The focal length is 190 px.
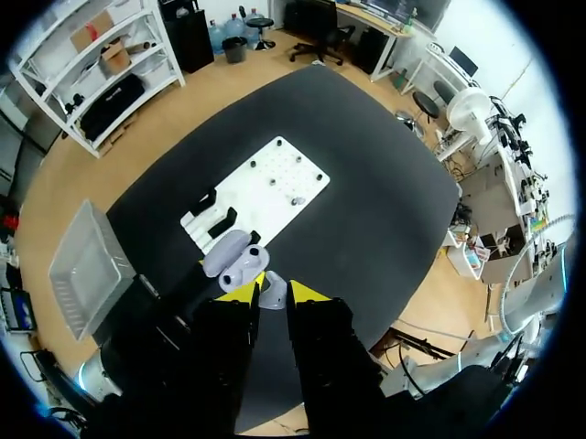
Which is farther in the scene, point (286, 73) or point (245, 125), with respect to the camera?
point (286, 73)

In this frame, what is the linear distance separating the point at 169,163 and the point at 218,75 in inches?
67.03

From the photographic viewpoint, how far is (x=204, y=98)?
1.408m

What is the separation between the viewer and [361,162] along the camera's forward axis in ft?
1.416

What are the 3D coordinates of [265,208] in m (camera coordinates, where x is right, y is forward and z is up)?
(-0.029, 0.384, 0.011)

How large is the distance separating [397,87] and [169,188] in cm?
252.9

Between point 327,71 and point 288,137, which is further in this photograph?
point 327,71

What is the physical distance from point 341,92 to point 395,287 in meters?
0.566

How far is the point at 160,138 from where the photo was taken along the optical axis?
1.292 meters

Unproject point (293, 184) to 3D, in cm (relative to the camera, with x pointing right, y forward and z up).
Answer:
(2.7, 40.0, 6.1)

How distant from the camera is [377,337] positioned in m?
0.325

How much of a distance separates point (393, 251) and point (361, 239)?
0.293ft

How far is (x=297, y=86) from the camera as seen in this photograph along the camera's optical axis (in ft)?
1.619

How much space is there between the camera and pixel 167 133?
1.306 metres

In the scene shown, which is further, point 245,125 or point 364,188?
point 245,125

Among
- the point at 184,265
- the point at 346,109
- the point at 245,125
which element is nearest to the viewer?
the point at 184,265

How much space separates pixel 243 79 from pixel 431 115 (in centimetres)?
170.5

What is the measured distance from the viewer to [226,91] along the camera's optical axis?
4.708 feet

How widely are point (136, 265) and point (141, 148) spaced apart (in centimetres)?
142.3

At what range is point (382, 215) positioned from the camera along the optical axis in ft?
1.310

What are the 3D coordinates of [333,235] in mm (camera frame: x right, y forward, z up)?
(108, 383, -45)

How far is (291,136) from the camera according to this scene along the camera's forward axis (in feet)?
1.441

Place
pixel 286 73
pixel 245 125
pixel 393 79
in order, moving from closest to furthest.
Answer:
1. pixel 245 125
2. pixel 286 73
3. pixel 393 79
